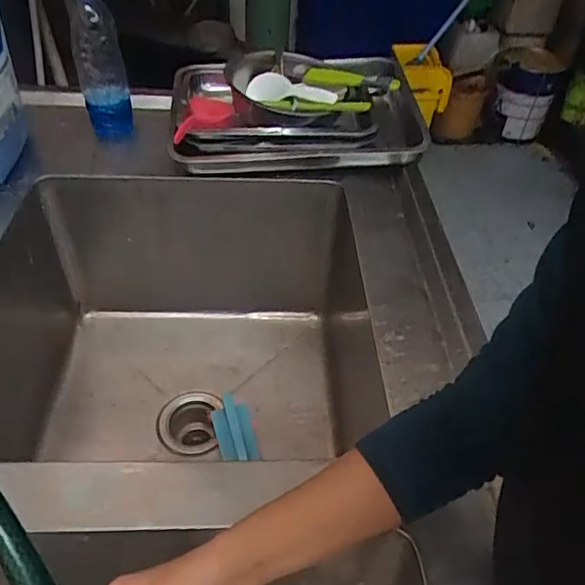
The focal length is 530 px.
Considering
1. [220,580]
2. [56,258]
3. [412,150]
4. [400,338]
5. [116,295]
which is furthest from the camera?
[116,295]

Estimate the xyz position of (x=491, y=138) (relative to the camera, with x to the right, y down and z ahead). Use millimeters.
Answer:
(925, -717, 2490)

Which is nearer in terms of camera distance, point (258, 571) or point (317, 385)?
point (258, 571)

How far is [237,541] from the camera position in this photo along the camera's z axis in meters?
0.343

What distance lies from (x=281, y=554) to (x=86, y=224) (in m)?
0.665

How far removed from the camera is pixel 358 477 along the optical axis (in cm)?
37.2

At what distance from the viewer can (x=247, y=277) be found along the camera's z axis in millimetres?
1020

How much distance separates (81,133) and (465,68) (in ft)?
6.381

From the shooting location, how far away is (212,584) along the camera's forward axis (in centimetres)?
33.3

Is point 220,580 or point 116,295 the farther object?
point 116,295

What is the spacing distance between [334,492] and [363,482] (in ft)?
0.068

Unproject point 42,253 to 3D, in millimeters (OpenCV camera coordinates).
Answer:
(-397, -61, 850)

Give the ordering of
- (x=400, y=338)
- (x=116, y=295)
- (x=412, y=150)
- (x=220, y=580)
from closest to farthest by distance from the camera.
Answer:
(x=220, y=580) → (x=400, y=338) → (x=412, y=150) → (x=116, y=295)

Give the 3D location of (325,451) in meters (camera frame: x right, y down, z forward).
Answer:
(0.052, 0.249, 0.839)

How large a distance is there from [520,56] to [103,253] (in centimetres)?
229.0

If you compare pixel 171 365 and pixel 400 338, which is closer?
pixel 400 338

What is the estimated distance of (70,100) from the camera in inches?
34.37

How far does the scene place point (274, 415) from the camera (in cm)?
85.4

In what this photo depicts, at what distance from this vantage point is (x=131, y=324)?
947 millimetres

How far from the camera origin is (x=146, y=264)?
0.948 m

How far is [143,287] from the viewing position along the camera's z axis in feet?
3.246

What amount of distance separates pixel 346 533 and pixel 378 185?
1.819 ft

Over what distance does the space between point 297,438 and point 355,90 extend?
0.559 m
